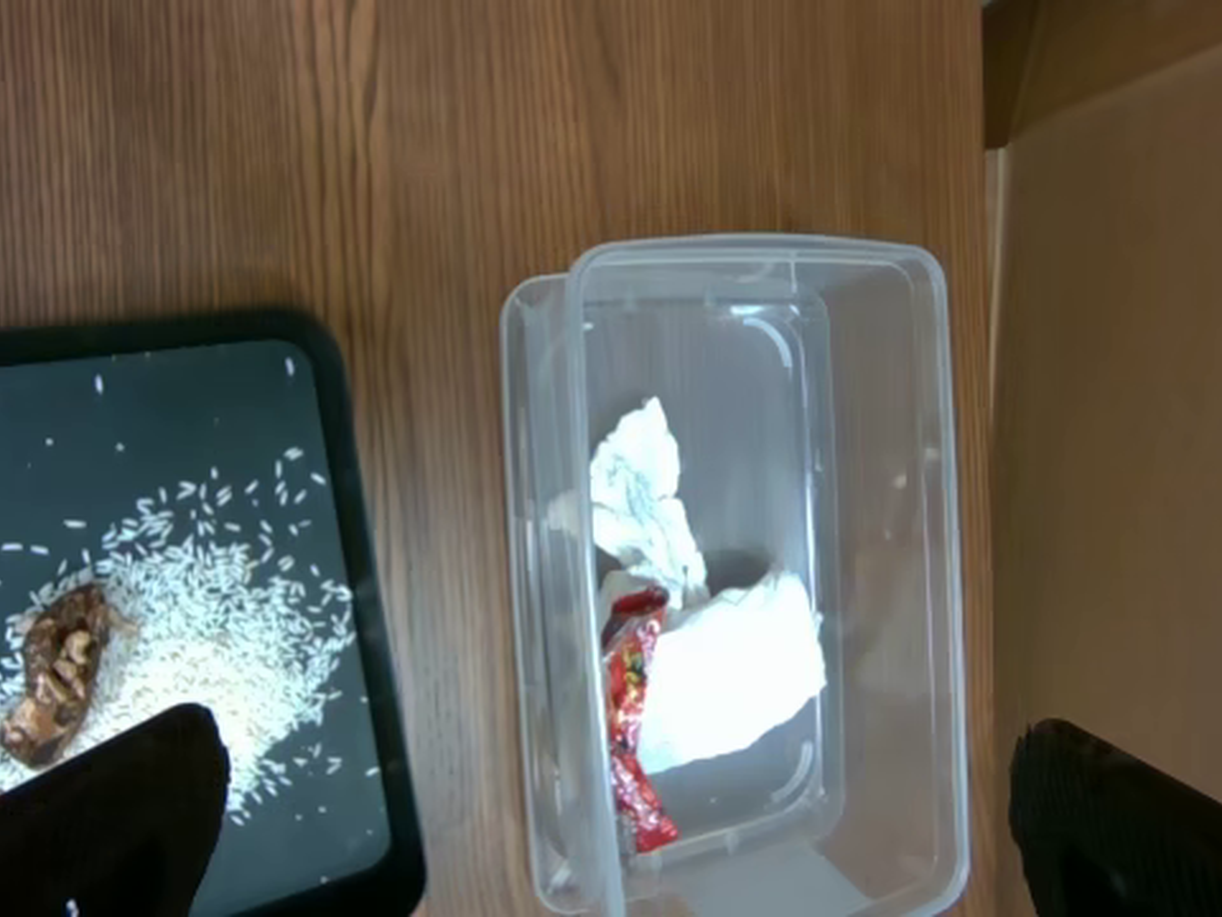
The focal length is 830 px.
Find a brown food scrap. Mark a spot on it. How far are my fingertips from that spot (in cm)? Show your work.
Where the fingertips would meet: at (617, 754), depth ≈ 9.5 cm
Brown food scrap: at (70, 632), depth ≈ 31.9 cm
Ahead = object depth - fingertip depth = 31.9 - 9.5 = 22.4 cm
Right of the fingertips ≈ -21.6 cm
Down from the fingertips ≈ 3.3 cm
Straight-line distance = √(ahead² + right² + down²) = √(22.4² + (-21.6)² + 3.3²) = 31.3 cm
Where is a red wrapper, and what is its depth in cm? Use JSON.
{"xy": [640, 610], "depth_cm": 37.9}
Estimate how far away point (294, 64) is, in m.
0.36
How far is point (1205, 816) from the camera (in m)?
0.07
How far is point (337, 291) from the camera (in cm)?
37.4
